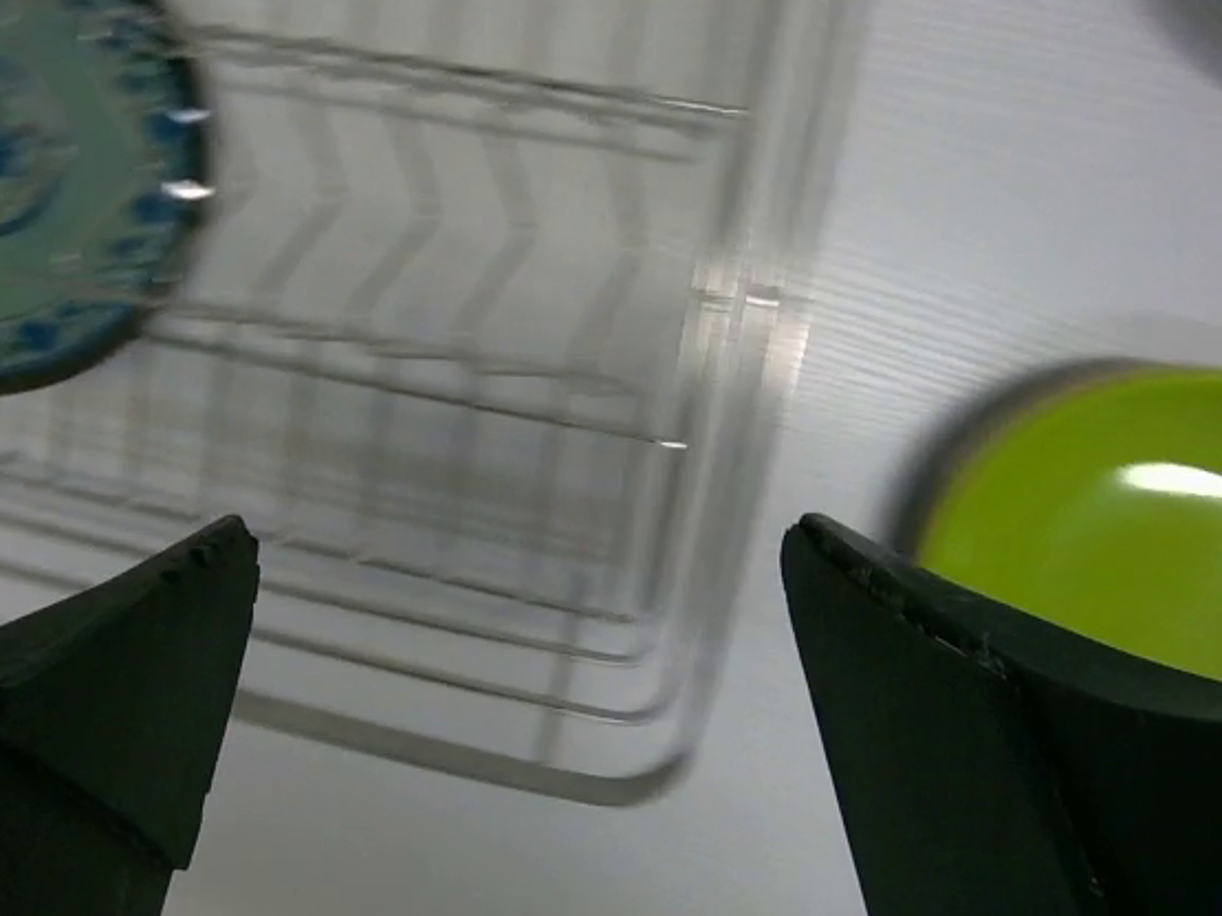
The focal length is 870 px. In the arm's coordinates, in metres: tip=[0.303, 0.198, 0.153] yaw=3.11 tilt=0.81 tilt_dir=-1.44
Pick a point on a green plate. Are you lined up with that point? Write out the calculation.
Green plate: pixel (1077, 518)
Going straight down, the gripper lands at: (598, 440)
Offset right in the picture ≈ 0.161 m
Offset up in the picture ≈ -0.026 m
Picture right, in the arm's axes = (cos(yaw), sin(yaw)) = (cos(3.11), sin(3.11)) = (-1.000, 0.032)
Picture up, in the arm's axes = (-sin(yaw), cos(yaw)) = (-0.032, -1.000)
Move = offset right × picture right + offset up × picture up = 0.161 × (-1.000, 0.032) + (-0.026) × (-0.032, -1.000) = (-0.160, 0.031) m
Target = tip + move = (0.303, 0.198) + (-0.160, 0.031) = (0.143, 0.229) m
Distance to move = √((-0.160)² + 0.031²) = 0.163 m
Lined up (within 0.02 m)? 0.163 ≥ 0.02, so no
